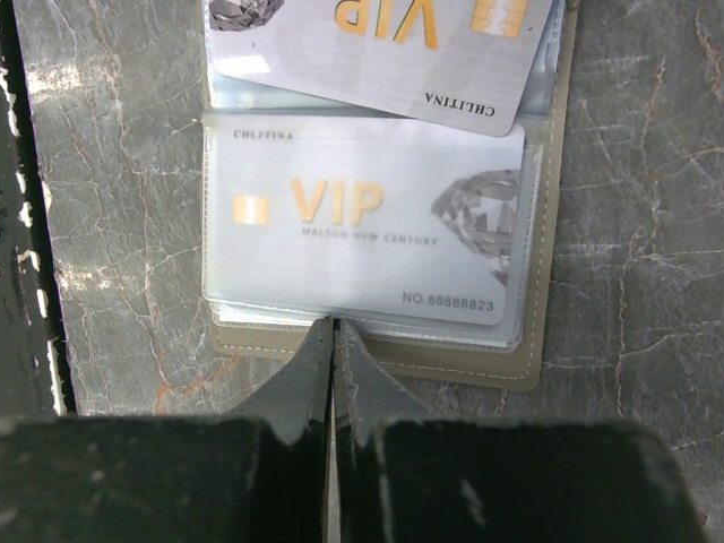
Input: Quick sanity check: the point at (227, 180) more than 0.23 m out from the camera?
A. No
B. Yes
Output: A
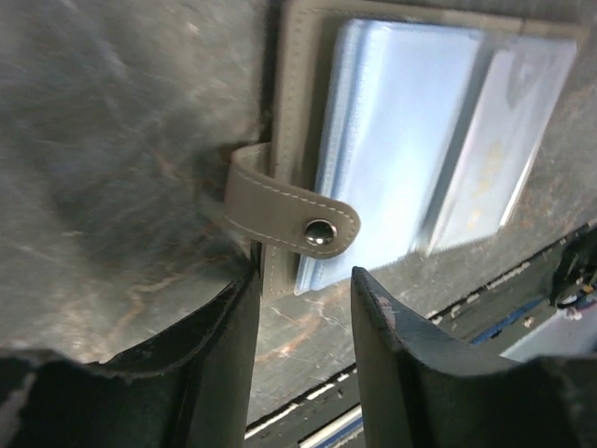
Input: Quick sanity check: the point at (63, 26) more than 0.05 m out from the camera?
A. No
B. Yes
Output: B
